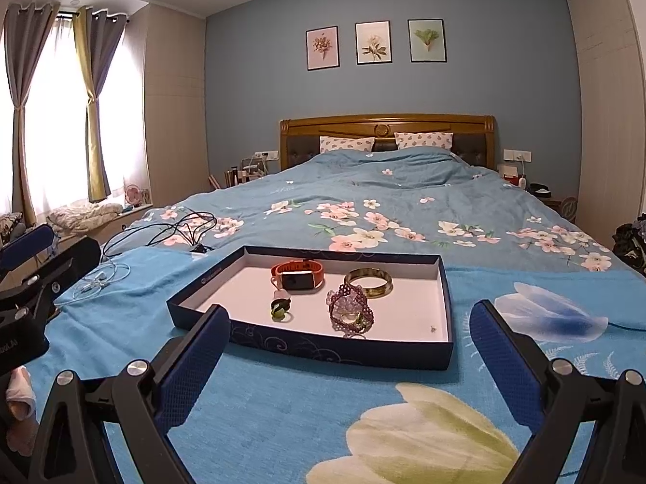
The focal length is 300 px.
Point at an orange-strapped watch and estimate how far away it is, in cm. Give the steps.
Pixel: (294, 274)
Endpoints: (271, 277), (323, 273)
Size in pixels = sqrt((323 - 271)^2 + (277 - 273)^2) = 52 px
True size ≈ 6.9 cm
Depth = focal length * true size / size in pixels = 300 * 6.9 / 52 = 39.8 cm
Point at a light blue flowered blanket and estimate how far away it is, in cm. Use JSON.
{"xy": [280, 435], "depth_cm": 16.7}
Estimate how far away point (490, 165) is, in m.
2.095
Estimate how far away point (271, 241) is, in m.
0.681
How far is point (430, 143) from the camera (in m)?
2.037
